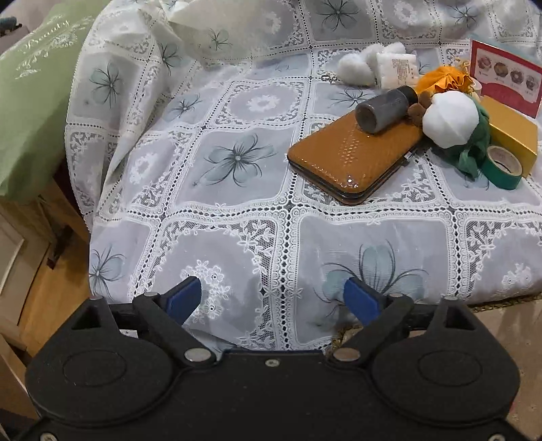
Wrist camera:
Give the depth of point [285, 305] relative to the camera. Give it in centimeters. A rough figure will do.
16cm

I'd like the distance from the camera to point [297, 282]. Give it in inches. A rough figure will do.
6in

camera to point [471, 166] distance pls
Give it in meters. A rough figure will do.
0.16m

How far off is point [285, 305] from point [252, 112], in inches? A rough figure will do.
9in

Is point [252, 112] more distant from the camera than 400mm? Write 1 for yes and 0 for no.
0

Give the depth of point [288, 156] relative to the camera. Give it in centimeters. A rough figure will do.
21cm

